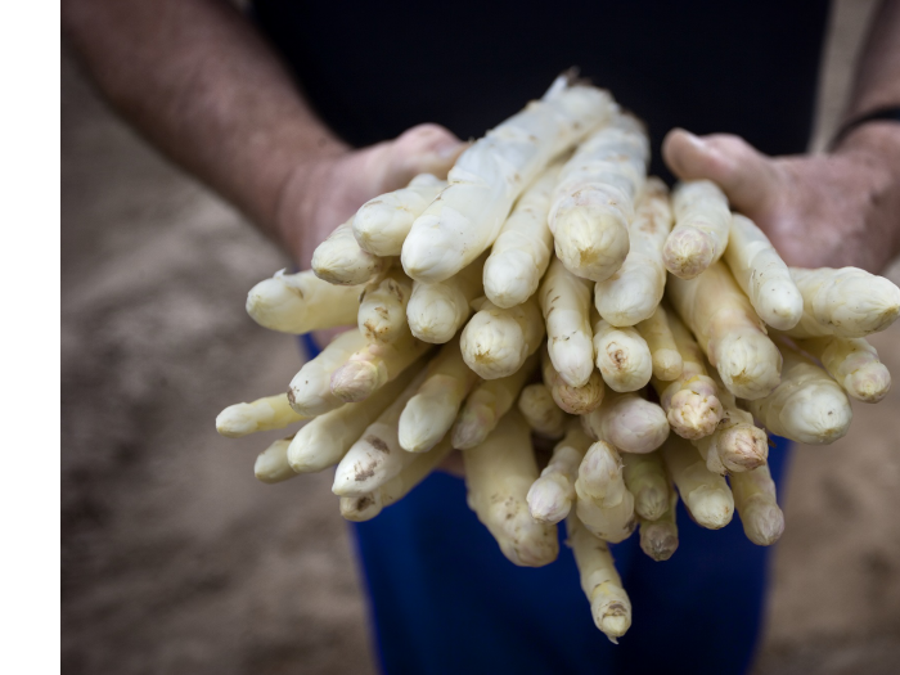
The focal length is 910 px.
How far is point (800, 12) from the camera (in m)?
0.519
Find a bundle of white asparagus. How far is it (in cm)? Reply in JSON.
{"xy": [567, 346], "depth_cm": 27.6}
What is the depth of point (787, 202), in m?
0.386
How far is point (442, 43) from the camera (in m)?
0.512
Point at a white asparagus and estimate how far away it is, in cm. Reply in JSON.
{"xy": [499, 179], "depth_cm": 32.2}
